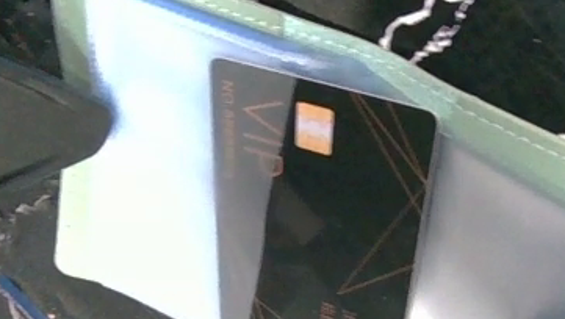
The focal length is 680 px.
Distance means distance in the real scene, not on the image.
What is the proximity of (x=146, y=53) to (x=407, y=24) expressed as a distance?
6.2cm

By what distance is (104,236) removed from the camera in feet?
0.657

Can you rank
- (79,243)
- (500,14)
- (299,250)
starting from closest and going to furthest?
(500,14) → (299,250) → (79,243)

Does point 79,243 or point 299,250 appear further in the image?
point 79,243

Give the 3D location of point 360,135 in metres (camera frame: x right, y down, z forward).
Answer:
(0.017, -0.005, 0.148)

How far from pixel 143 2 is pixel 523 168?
9.1 centimetres

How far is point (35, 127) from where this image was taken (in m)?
0.163

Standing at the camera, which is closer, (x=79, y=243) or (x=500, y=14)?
(x=500, y=14)

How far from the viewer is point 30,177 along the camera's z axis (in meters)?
0.167

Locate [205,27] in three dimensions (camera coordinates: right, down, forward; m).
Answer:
(-0.016, -0.029, 0.158)

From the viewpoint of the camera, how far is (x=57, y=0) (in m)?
0.172

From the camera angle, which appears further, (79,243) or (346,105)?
(79,243)

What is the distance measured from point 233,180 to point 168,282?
0.149 feet

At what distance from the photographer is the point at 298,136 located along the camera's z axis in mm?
156

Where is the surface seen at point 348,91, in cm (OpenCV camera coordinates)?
(1.4, -1.4, 14.6)

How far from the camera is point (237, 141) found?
0.165 metres

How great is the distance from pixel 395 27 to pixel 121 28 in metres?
0.064

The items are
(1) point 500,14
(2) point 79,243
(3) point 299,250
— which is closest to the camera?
(1) point 500,14

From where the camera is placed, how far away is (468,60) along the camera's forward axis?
0.474 feet

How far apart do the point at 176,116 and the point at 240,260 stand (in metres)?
0.040

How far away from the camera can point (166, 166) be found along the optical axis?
179mm

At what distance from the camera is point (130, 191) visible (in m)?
0.188
